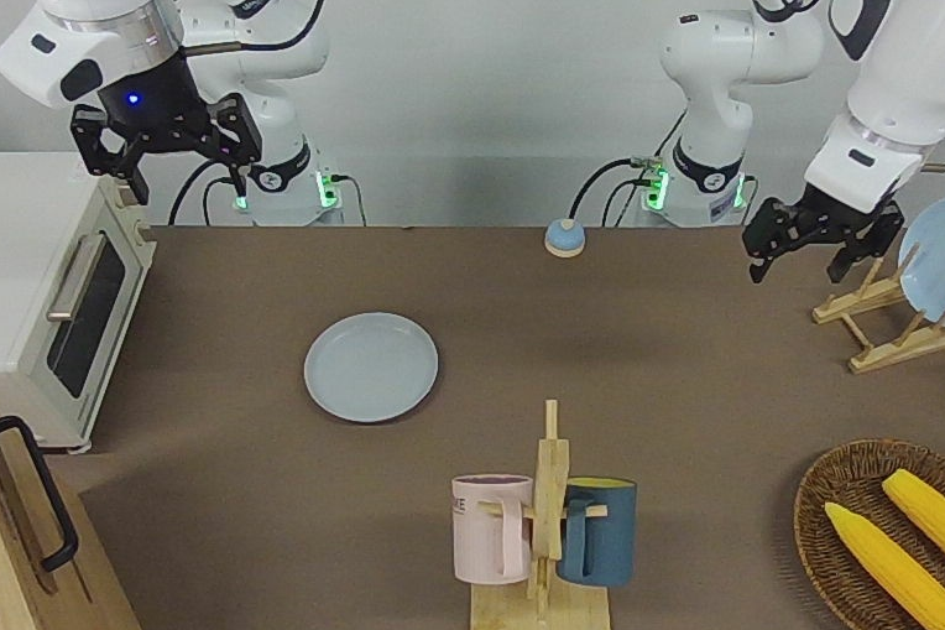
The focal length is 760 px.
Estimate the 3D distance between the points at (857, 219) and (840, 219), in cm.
1.5
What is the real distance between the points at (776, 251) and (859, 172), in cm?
15.0
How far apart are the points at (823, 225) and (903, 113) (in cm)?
14.5
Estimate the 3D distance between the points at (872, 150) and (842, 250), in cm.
19.0
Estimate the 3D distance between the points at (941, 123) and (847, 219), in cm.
11.4
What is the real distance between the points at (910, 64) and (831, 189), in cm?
10.8
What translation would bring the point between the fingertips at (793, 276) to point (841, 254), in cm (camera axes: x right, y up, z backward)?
4.5, 2.2, 1.8
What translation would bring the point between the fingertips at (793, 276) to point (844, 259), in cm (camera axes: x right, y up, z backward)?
4.6, 1.6, 2.1
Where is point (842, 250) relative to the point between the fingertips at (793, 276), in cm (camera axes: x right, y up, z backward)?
4.6, 2.6, 1.8
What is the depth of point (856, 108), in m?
0.642
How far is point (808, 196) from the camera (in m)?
0.728
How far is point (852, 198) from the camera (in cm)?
63.7
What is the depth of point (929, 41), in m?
0.570
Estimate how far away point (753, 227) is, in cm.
76.9
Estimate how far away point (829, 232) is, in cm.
74.7
